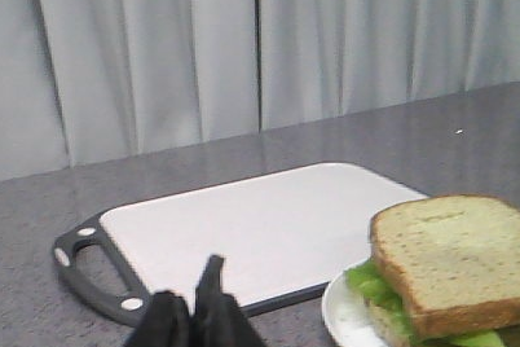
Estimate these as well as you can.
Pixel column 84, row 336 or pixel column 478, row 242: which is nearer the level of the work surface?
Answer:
pixel column 84, row 336
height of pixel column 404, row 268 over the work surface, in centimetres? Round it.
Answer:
6
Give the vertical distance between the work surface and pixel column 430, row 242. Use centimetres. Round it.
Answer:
6
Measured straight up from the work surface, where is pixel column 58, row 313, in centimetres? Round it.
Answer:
0
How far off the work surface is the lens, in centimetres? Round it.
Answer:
25
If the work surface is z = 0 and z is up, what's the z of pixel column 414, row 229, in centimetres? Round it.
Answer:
6
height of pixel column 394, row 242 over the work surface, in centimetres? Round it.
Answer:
6
